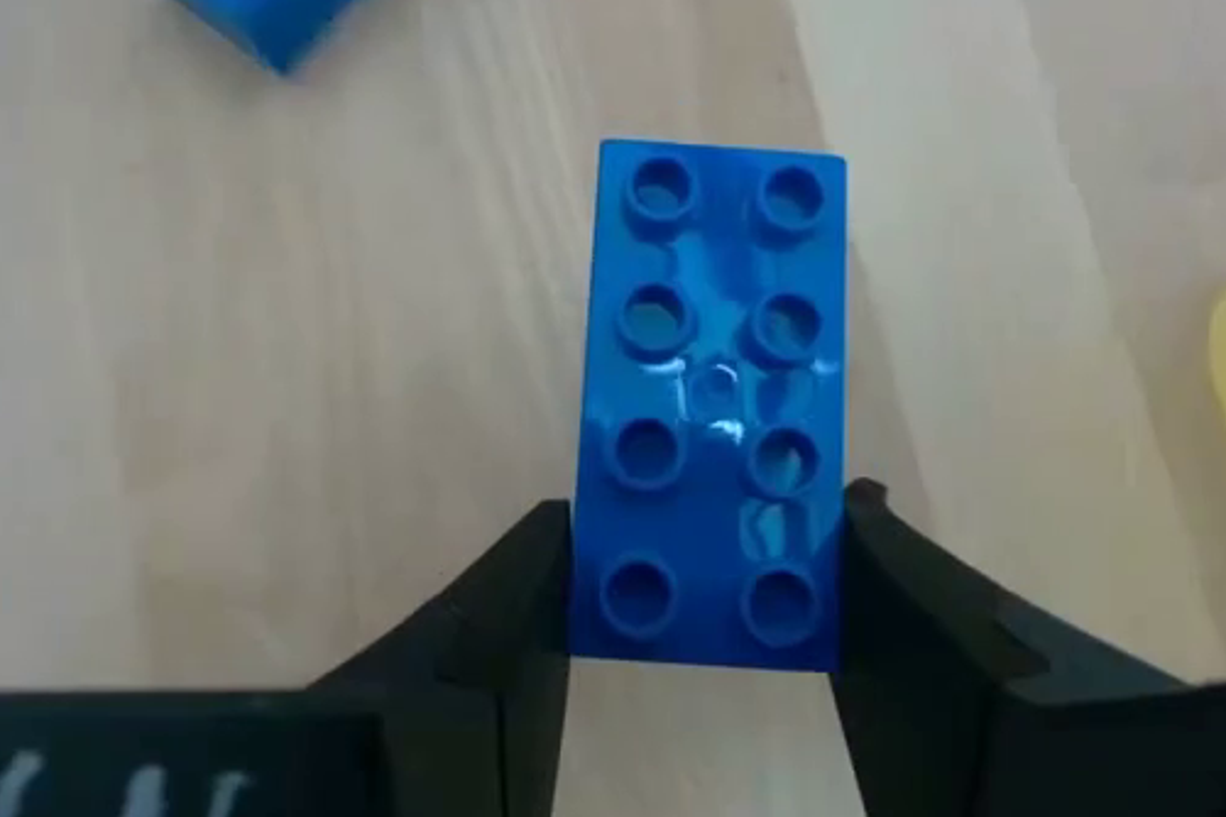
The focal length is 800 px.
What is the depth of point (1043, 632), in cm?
6.8
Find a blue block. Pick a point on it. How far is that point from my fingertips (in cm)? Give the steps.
Where the fingertips would meet: pixel (681, 528), depth ≈ 10.9 cm
Blue block: pixel (718, 402), depth ≈ 9.2 cm
Ahead = object depth − fingertip depth = 9.2 − 10.9 = -1.7 cm
Right of the fingertips ≈ 0.3 cm
Down from the fingertips ≈ -1.7 cm
Straight-line distance = √(ahead² + right² + down²) = √((-1.7)² + 0.3² + (-1.7)²) = 2.4 cm
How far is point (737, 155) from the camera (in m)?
0.10
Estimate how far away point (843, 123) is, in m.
0.15
